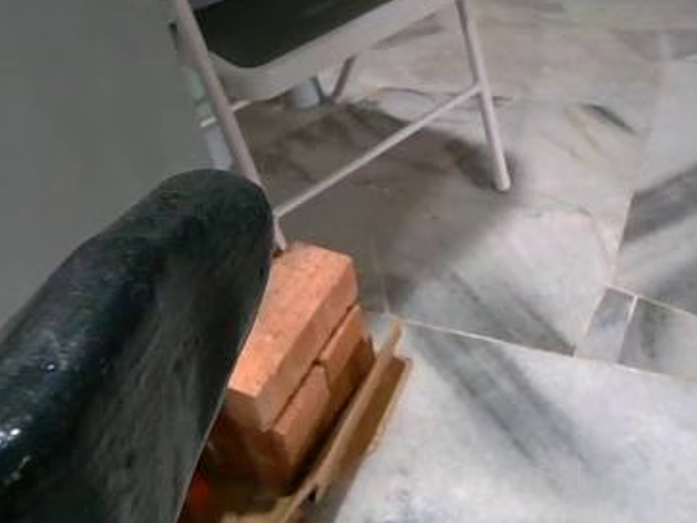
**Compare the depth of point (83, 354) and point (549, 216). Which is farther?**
Point (549, 216)

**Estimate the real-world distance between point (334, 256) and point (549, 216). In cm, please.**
43.6 centimetres

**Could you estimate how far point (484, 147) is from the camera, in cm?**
134.2 centimetres

